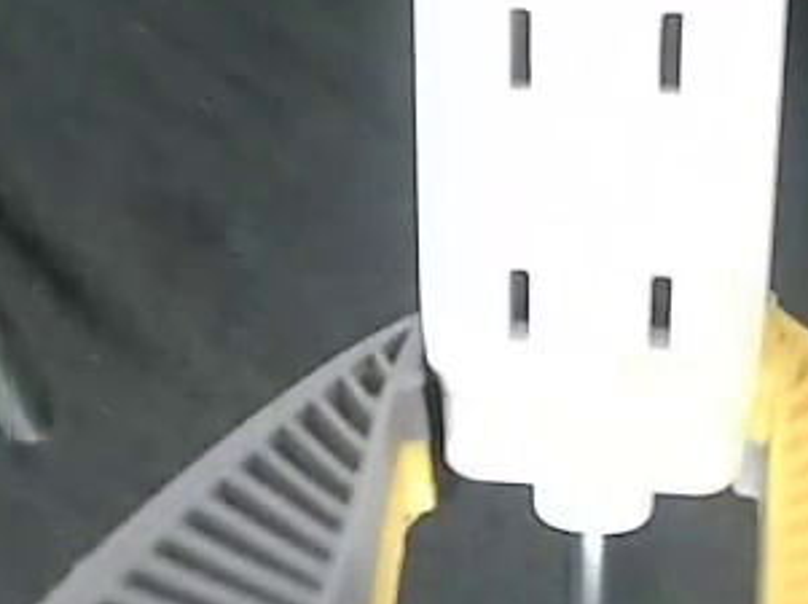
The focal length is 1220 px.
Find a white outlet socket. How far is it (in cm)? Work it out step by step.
Pixel: (602, 226)
Opposite edges: (420, 226), (771, 226)
Size in pixels = 771 - 420 = 351 px
Real size: about 3.3 cm
Distance from the camera = focal length * real size / size in pixels = 1220 * 3.3 / 351 = 11.5 cm
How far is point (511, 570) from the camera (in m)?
0.186
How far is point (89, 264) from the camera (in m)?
0.178
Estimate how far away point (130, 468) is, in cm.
18.8
